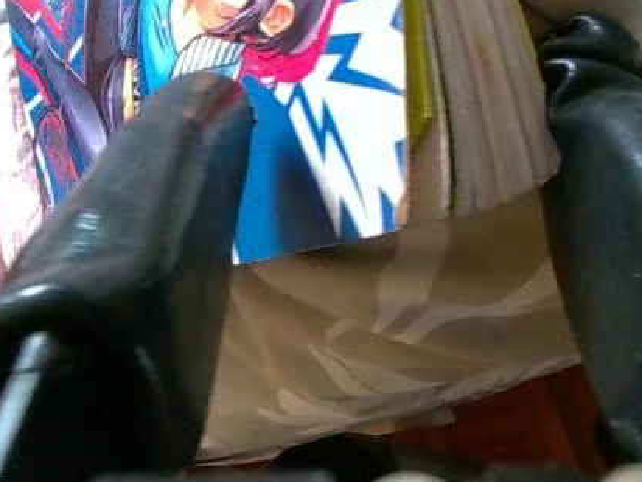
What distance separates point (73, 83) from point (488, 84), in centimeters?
14 cm
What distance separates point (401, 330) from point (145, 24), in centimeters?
9 cm
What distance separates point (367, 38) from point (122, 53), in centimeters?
9 cm
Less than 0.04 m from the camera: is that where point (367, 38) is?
No
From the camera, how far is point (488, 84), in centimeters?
8 cm, roughly.
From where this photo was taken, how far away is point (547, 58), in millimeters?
81 mm.
